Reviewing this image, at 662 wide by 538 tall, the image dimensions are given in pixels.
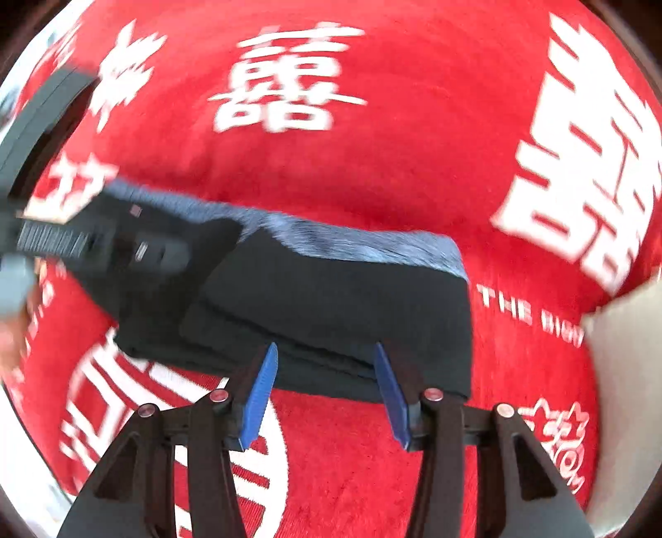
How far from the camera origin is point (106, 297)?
0.21m

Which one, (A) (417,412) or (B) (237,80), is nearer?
(A) (417,412)

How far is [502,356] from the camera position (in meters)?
0.22

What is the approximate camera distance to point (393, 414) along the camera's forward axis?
8.0 centimetres

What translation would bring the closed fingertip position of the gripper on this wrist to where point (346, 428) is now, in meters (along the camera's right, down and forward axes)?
(0.015, 0.078, 0.046)

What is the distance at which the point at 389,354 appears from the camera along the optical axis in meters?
0.10

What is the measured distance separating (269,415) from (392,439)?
0.325 feet

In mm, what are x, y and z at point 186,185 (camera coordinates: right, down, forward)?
(-212, -146, 328)

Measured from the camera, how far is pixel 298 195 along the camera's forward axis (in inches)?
11.81

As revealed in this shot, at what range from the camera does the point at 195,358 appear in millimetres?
189

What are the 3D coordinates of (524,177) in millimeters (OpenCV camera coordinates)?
(218, -113, 198)

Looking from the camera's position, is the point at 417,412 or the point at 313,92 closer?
the point at 417,412

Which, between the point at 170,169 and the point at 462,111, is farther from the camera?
the point at 170,169

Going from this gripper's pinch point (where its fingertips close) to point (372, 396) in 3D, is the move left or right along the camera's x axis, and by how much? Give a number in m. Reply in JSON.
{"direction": "right", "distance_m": 0.035}

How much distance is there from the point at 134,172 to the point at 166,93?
0.17 metres

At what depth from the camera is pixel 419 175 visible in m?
0.24

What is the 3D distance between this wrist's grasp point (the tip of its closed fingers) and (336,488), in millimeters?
121

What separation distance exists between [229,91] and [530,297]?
18.54 inches

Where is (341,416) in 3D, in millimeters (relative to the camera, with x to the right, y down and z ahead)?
(12, 106, 180)

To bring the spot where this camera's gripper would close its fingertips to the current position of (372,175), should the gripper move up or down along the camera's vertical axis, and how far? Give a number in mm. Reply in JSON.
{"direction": "up", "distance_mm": 150}

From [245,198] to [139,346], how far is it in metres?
0.23

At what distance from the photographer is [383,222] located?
29.6 centimetres

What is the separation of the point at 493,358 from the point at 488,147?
220 mm

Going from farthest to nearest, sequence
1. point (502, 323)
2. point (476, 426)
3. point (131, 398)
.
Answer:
1. point (502, 323)
2. point (131, 398)
3. point (476, 426)

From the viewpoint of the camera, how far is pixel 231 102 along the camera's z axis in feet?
0.76

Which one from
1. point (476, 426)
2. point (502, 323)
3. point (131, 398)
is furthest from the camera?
point (502, 323)

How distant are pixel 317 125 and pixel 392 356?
23.4 cm
